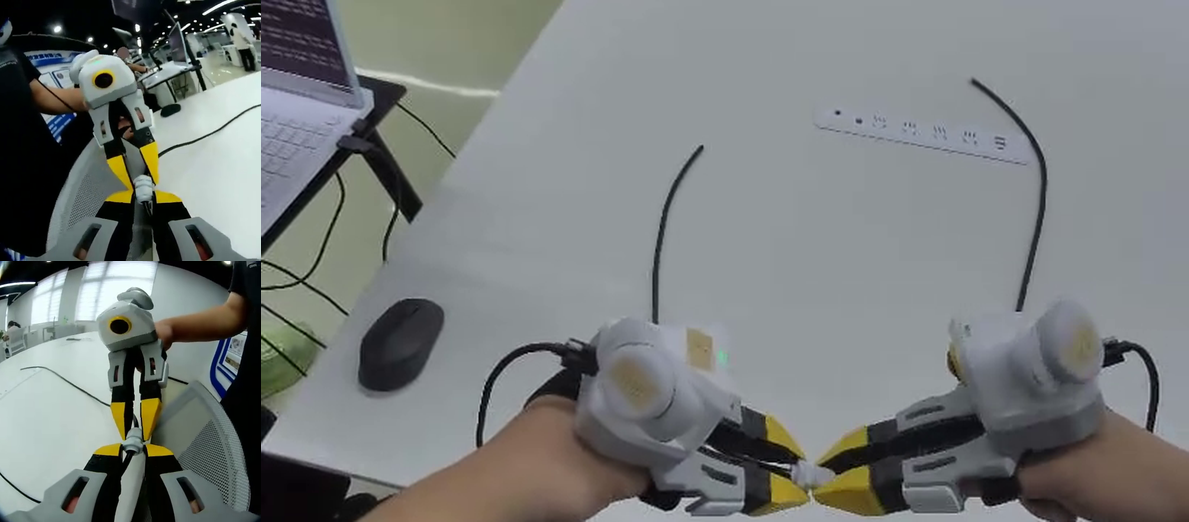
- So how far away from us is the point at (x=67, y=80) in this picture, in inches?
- Approx. 68.8 in.
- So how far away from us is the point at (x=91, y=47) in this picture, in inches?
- Approx. 100.8 in.
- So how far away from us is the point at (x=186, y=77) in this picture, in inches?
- Approx. 70.2 in.
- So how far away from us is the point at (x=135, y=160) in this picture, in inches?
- Approx. 13.1 in.
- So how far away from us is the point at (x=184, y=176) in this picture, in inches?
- Approx. 9.0 in.
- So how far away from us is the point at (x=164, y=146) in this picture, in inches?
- Approx. 13.8 in.
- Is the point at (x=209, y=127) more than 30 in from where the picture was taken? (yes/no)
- No.
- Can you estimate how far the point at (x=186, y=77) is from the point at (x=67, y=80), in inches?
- Approx. 85.5 in.
